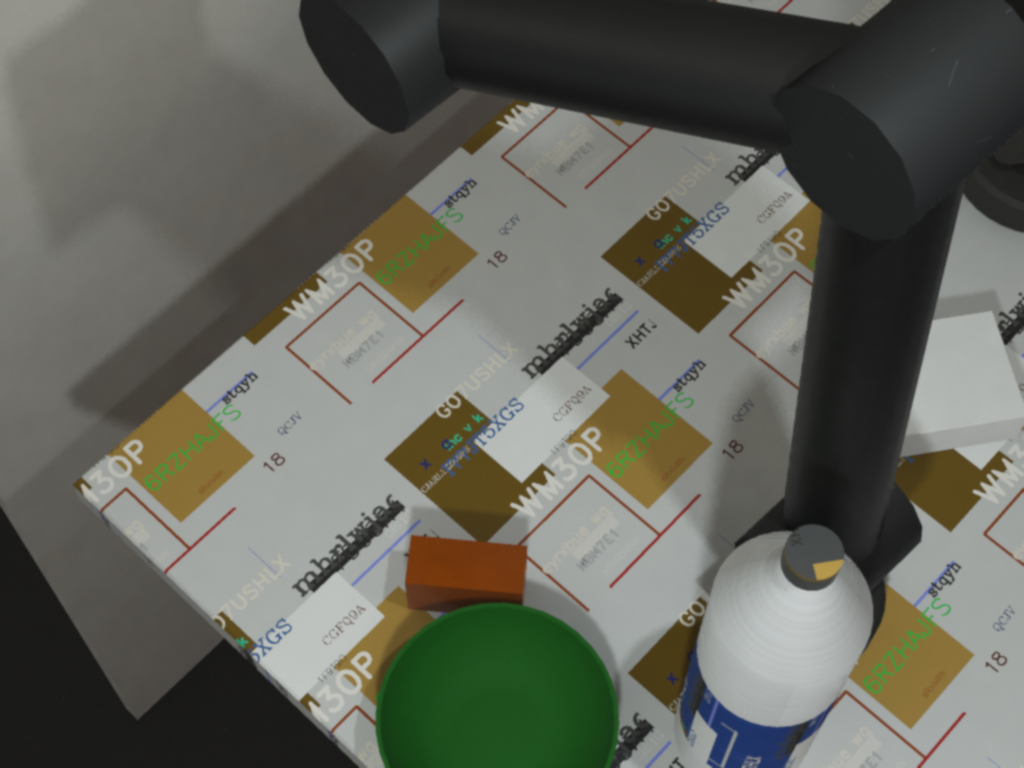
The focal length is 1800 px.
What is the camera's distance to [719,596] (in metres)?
0.97

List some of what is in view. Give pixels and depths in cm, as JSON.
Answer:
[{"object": "bottle", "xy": [772, 651], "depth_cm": 94.5}, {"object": "block", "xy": [463, 573], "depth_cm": 117.8}]

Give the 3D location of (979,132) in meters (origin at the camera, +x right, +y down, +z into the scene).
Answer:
(0.192, -0.103, 0.739)

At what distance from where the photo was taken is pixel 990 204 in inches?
53.05

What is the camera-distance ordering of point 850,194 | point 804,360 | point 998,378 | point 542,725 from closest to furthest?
point 850,194, point 804,360, point 542,725, point 998,378

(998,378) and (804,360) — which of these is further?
(998,378)

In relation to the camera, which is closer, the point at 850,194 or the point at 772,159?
the point at 850,194

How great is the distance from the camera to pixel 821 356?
904 mm

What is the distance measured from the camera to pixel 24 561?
222.3 cm

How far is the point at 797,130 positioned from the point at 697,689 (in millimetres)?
414

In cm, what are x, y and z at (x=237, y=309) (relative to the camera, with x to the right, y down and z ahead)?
(-25.4, -6.9, 166.2)

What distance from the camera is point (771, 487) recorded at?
4.139 feet

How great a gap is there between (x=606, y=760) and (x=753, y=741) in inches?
4.47

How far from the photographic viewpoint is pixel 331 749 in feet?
6.95

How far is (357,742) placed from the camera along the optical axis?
46.31 inches

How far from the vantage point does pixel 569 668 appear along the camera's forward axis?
1177 mm

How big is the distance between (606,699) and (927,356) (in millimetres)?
342

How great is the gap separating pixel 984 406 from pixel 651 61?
0.56m
